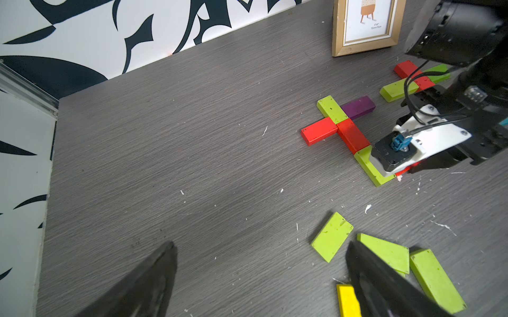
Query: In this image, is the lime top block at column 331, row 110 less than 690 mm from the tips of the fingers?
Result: Yes
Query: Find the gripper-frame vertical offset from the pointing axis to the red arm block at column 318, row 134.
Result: Down 29 mm
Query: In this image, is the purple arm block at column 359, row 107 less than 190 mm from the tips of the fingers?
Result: No
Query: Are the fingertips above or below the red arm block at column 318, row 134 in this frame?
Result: Below
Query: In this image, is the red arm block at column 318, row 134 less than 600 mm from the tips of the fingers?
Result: Yes
